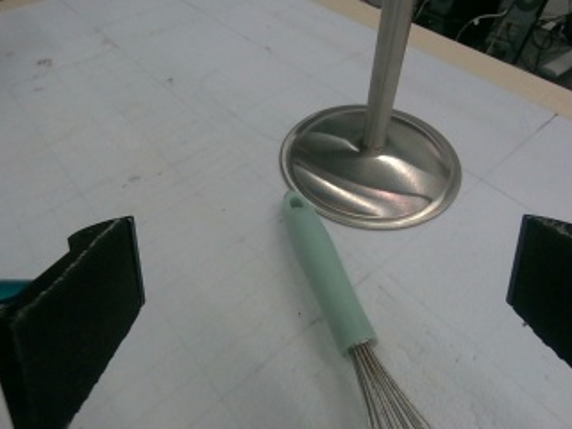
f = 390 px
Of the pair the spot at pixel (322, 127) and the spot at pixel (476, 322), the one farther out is the spot at pixel (322, 127).
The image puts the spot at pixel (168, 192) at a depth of 30.3cm.
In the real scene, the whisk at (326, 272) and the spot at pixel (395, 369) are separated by 6.5cm, point to point.
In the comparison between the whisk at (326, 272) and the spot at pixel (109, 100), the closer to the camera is the whisk at (326, 272).
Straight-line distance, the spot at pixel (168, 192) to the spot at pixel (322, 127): 14.3cm.
